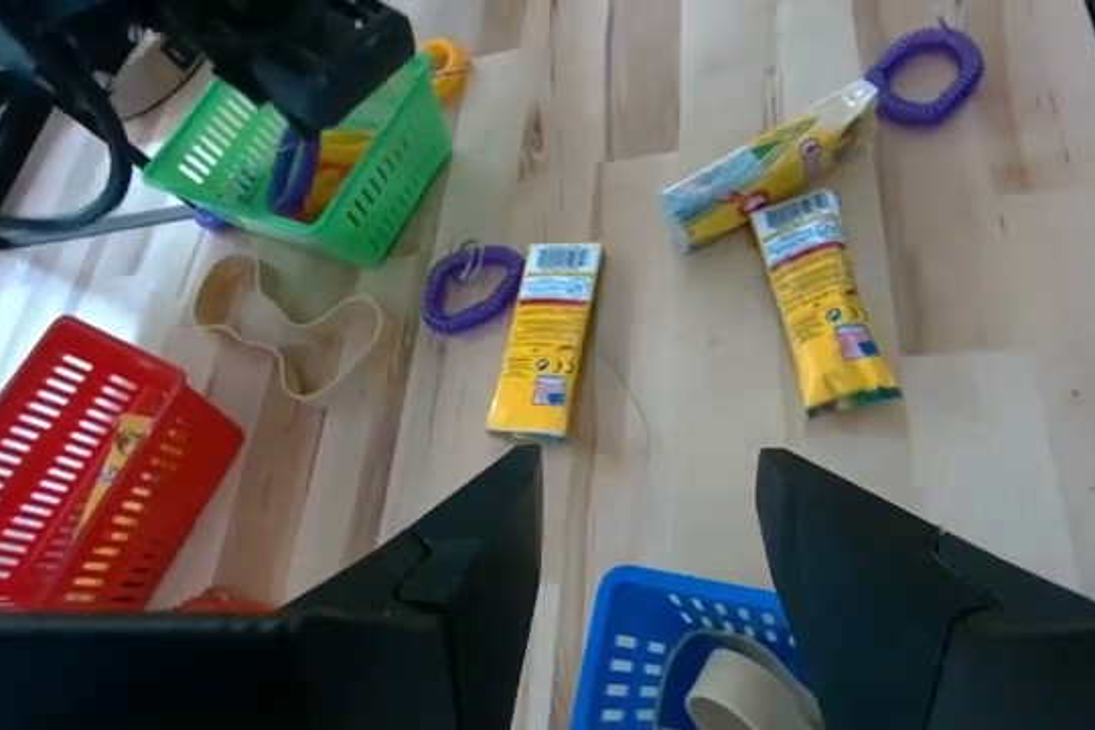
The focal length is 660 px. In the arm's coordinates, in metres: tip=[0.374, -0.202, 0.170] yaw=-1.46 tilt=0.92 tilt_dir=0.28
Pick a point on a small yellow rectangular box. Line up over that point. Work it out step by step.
Small yellow rectangular box: pixel (530, 414)
Where the gripper would land: (695, 609)
Gap right in the image: about -0.064 m
Gap up in the image: about 0.087 m
Image right, in the arm's axes = (cos(yaw), sin(yaw)) = (cos(-1.46), sin(-1.46)) = (0.111, -0.994)
Image up, in the arm's axes = (-sin(yaw), cos(yaw)) = (0.994, 0.111)
Move = gap right * image right + gap up * image up = -0.064 * (0.111, -0.994) + 0.087 * (0.994, 0.111) = (0.079, 0.073) m
Goal = tip + move = (0.374, -0.202) + (0.079, 0.073) = (0.453, -0.129) m
Distance to move = sqrt(0.079^2 + 0.073^2) = 0.108 m
Already lined up (within 0.02 m)? 0.108 >= 0.02, so no
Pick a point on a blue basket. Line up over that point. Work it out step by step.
Blue basket: pixel (655, 605)
Where the gripper would land: (695, 609)
Gap right in the image: about -0.013 m
Gap up in the image: about 0.003 m
Image right, in the arm's axes = (cos(yaw), sin(yaw)) = (cos(-1.46), sin(-1.46)) = (0.111, -0.994)
Image up, in the arm's axes = (-sin(yaw), cos(yaw)) = (0.994, 0.111)
Move = gap right * image right + gap up * image up = -0.013 * (0.111, -0.994) + 0.003 * (0.994, 0.111) = (0.002, 0.013) m
Goal = tip + move = (0.374, -0.202) + (0.002, 0.013) = (0.376, -0.189) m
Distance to move = sqrt(0.002^2 + 0.013^2) = 0.013 m
Already lined up (within 0.02 m)? 0.013 < 0.02, so yes
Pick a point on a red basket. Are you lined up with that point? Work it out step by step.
Red basket: pixel (25, 558)
Where the gripper would land: (695, 609)
Gap right in the image: about -0.353 m
Gap up in the image: about 0.052 m
Image right, in the arm's axes = (cos(yaw), sin(yaw)) = (cos(-1.46), sin(-1.46)) = (0.111, -0.994)
Image up, in the arm's axes = (-sin(yaw), cos(yaw)) = (0.994, 0.111)
Move = gap right * image right + gap up * image up = -0.353 * (0.111, -0.994) + 0.052 * (0.994, 0.111) = (0.013, 0.357) m
Goal = tip + move = (0.374, -0.202) + (0.013, 0.357) = (0.387, 0.155) m
Distance to move = sqrt(0.013^2 + 0.357^2) = 0.357 m
Lined up (within 0.02 m)? 0.357 >= 0.02, so no
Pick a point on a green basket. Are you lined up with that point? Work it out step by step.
Green basket: pixel (209, 165)
Where the gripper would land: (695, 609)
Gap right in the image: about -0.268 m
Gap up in the image: about 0.268 m
Image right, in the arm's axes = (cos(yaw), sin(yaw)) = (cos(-1.46), sin(-1.46)) = (0.111, -0.994)
Image up, in the arm's axes = (-sin(yaw), cos(yaw)) = (0.994, 0.111)
Move = gap right * image right + gap up * image up = -0.268 * (0.111, -0.994) + 0.268 * (0.994, 0.111) = (0.237, 0.296) m
Goal = tip + move = (0.374, -0.202) + (0.237, 0.296) = (0.611, 0.094) m
Distance to move = sqrt(0.237^2 + 0.296^2) = 0.379 m
Lined up (within 0.02 m)? 0.379 >= 0.02, so no
